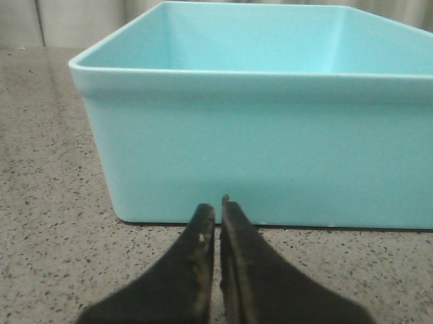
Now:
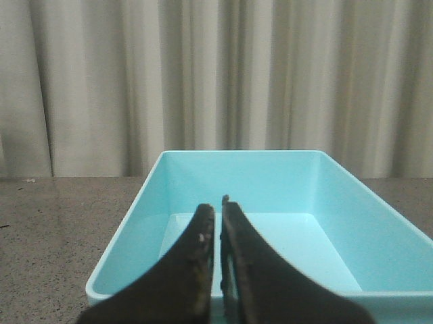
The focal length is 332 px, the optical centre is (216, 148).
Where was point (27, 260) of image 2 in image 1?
[17, 109]
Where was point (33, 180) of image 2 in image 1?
[23, 48]
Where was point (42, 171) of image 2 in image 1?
[33, 40]
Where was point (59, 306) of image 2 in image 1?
[52, 144]
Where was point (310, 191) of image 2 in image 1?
[328, 55]
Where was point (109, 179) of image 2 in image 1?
hidden
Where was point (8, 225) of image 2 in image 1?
out of view
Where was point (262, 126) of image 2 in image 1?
out of view
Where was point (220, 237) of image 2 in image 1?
moved
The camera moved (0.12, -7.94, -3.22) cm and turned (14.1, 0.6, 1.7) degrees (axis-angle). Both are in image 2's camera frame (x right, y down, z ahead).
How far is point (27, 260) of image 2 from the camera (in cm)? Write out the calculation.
Match in image 1: (17, 109)
Lens distortion: small
Without the rotation = (17, 109) rotated by (-14.1, -0.6, -1.7) degrees = (12, 197)
Shift in y = 197 - 260 = -63 px
Pixels from centre = 197 - 148 = 49 px
Depth = (focal length * move down - pixels from centre * move ahead) / shift = (332 * (-7.94) - 49 * (-3.22)) / (-63) = (-2636.08 - (-157.78)) / (-63) = -2478.3 / (-63) = 39.3 cm
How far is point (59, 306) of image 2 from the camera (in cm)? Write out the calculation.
Match in image 1: (52, 144)
Lens distortion: small
Without the rotation = (52, 144) rotated by (-14.1, -0.6, -1.7) degrees = (44, 233)
Shift in y = 233 - 306 = -73 px
Pixels from centre = 233 - 148 = 85 px
Depth = (focal length * move down - pixels from centre * move ahead) / shift = (332 * (-7.94) - 85 * (-3.22)) / (-73) = (-2636.08 - (-273.7)) / (-73) = -2362.38 / (-73) = 32.4 cm
